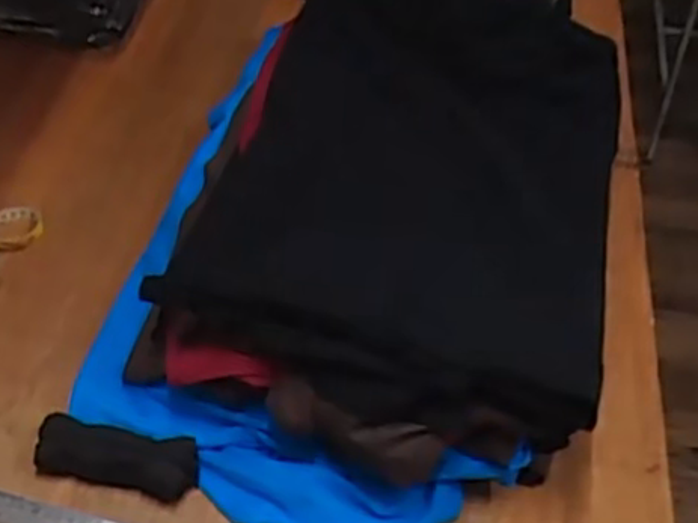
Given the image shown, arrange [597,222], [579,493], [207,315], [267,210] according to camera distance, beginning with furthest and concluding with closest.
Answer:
1. [597,222]
2. [267,210]
3. [579,493]
4. [207,315]

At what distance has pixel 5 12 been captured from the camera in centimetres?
110.8

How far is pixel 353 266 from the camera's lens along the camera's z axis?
1.008 meters

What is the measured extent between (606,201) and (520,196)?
9.3cm

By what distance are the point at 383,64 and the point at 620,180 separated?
285mm

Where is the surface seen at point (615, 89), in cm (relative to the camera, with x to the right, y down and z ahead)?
(27.6, -17.8, 103.3)

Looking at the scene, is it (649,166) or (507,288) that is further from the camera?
(649,166)

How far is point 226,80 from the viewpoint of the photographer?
43.84 inches

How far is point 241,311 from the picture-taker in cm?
71.9

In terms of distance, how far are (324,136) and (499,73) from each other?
0.193 meters

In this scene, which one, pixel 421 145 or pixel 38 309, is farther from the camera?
pixel 421 145

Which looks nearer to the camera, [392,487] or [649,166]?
[392,487]

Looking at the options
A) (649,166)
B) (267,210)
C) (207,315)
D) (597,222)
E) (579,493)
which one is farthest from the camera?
(649,166)

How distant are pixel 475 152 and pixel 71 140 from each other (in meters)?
0.428

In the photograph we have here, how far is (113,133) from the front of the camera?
1046 mm

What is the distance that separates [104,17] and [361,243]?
0.404 m

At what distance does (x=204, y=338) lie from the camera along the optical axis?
0.745 m

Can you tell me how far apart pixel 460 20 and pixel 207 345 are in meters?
0.489

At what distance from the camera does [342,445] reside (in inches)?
28.40

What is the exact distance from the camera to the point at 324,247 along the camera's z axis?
1005 millimetres

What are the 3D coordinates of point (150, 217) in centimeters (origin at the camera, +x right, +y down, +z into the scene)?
(-20.9, -4.6, 100.1)

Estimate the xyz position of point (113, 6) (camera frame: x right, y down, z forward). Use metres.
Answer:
(-0.268, -0.290, 1.090)

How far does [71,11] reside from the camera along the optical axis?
109.1 centimetres
